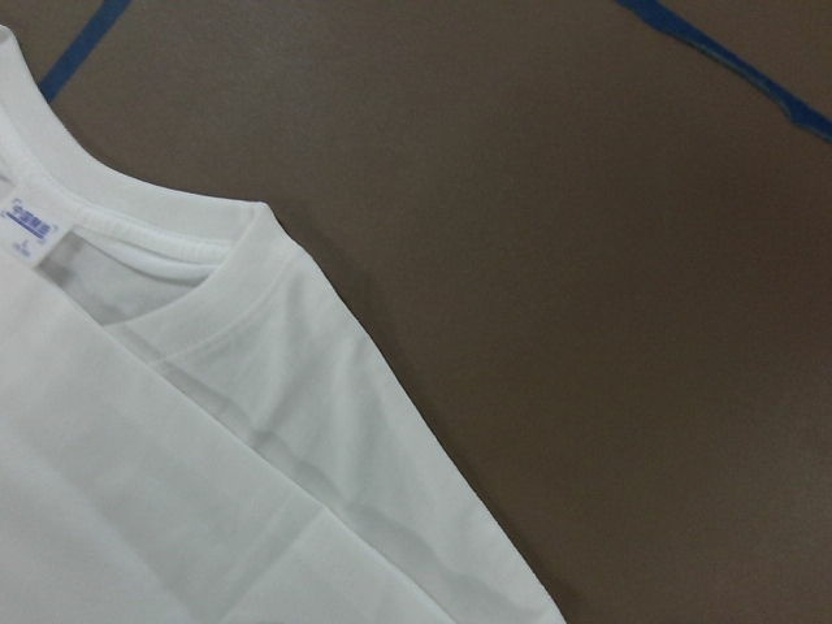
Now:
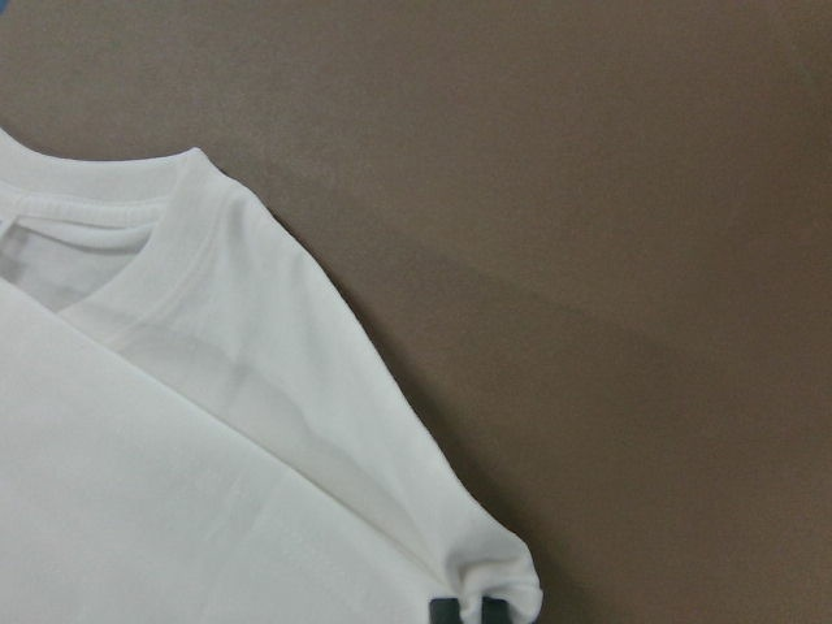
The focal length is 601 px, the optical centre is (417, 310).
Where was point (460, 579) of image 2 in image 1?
out of view
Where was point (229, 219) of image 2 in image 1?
[288, 279]
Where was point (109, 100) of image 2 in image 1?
[182, 123]
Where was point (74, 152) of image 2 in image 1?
[139, 168]
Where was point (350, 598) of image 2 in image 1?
out of view
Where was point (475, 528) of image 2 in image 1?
out of view
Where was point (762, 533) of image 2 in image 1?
out of view
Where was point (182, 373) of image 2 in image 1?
[219, 416]
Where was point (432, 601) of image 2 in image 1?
out of view
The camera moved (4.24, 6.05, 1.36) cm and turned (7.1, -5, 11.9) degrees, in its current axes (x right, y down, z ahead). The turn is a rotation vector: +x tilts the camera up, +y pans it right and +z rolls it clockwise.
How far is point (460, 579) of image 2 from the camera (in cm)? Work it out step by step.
Same point in image 1: out of view, so can't triangulate
Estimated depth ≈ 16.1 cm
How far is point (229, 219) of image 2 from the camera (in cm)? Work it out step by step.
Same point in image 1: (288, 279)
Lens distortion: small
With the camera's turn undone = (288, 279) rotated by (-7.1, 5, -11.9) degrees = (345, 375)
Shift in y = 375 − 219 = 156 px
Pixels from centre = 375 − 310 = 65 px
Depth = (focal length × move down − pixels from centre × move ahead) ÷ shift = (601 × 6.05 − 65 × 1.36) ÷ 156 = (3636.05 − 88.4) ÷ 156 = 3547.65 ÷ 156 = 22.7 cm
